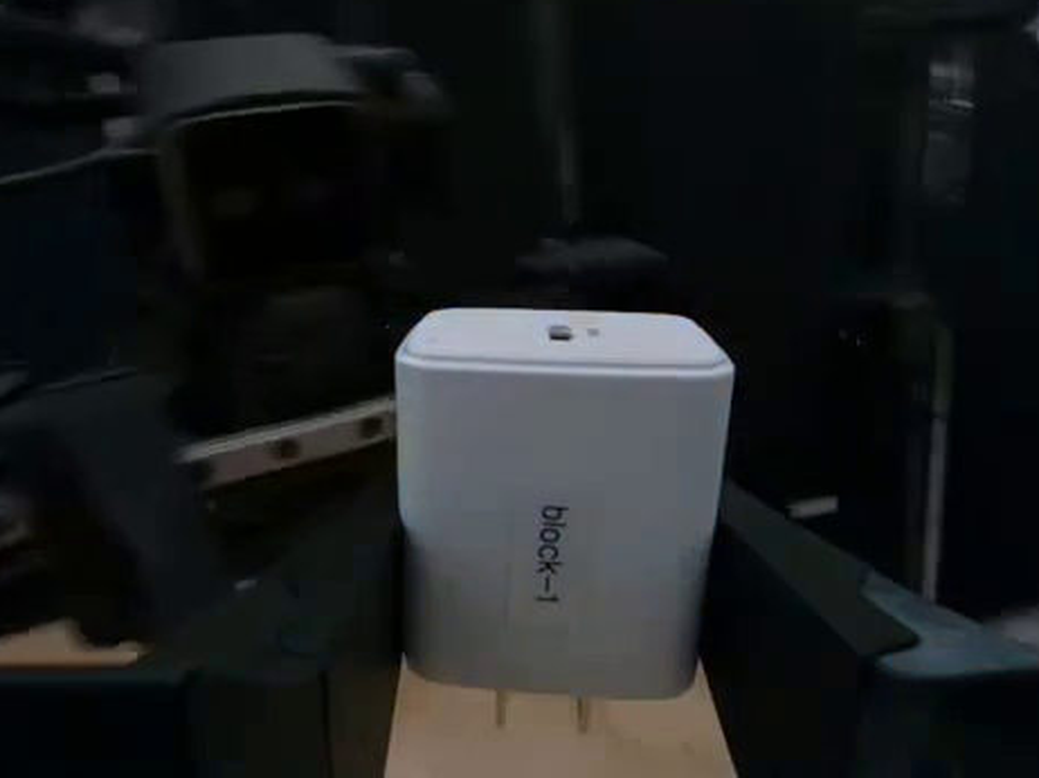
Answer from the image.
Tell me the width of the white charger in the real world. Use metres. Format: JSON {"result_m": 0.037}
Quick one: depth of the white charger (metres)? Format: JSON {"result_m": 0.083}
